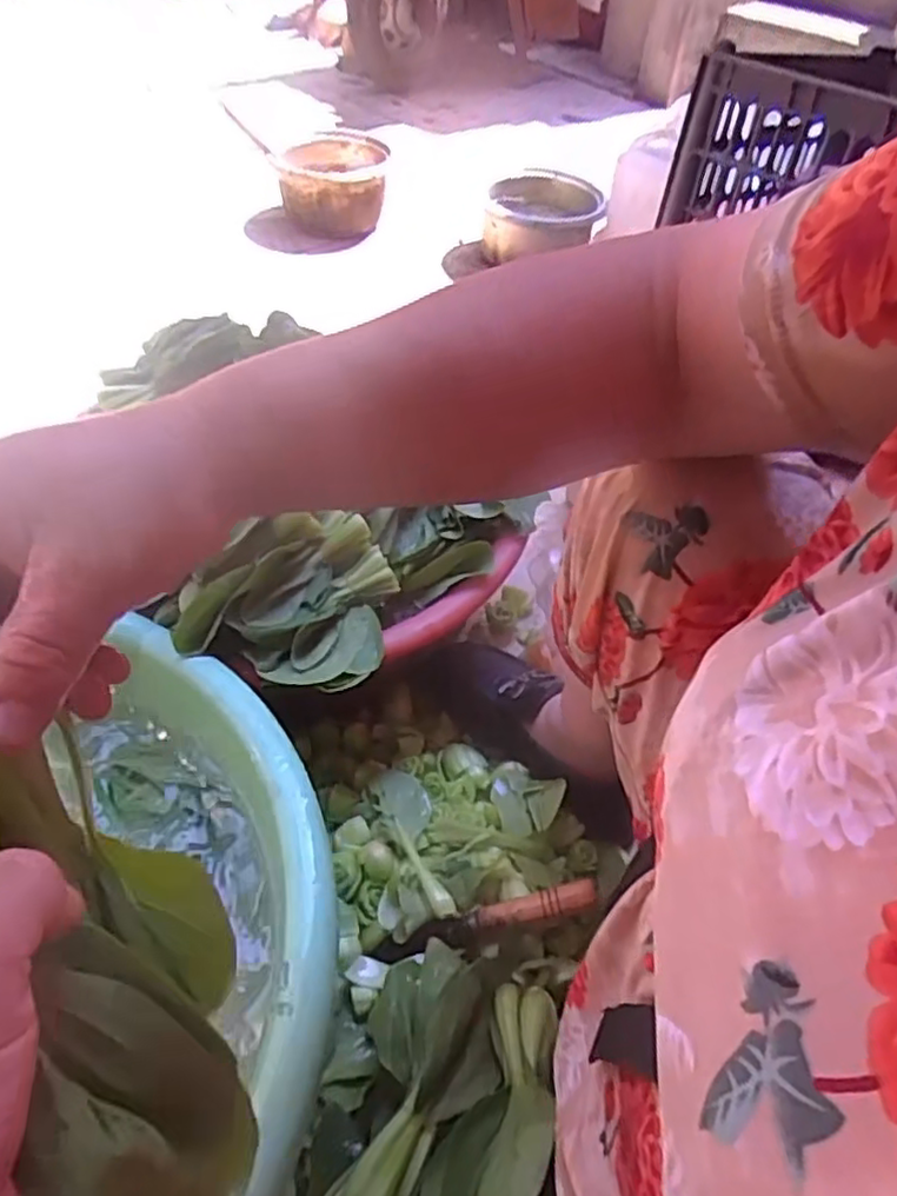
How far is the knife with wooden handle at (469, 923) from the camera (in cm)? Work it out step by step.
Edges: (369, 954), (597, 893)
Physical size ≈ 18.7 cm
Size in the image = √((597 - 369)² + (954 - 893)²) = 236 px
Focal length ≈ 750 px
Depth = focal length × physical size / size in the image = 750 × 18.7 / 236 = 59.4 cm
